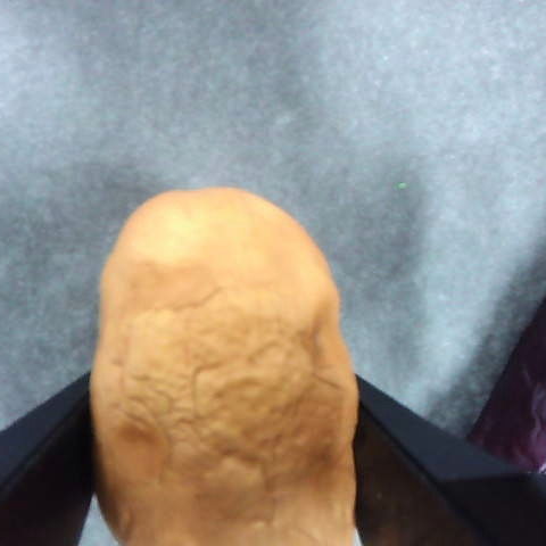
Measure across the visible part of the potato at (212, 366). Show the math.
True size: about 4.9 cm
Opposite edges: (92, 366), (352, 366)
Apparent size = 352 - 92 = 260 px
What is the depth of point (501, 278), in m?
0.155
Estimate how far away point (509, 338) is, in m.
0.155
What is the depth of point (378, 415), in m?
0.099
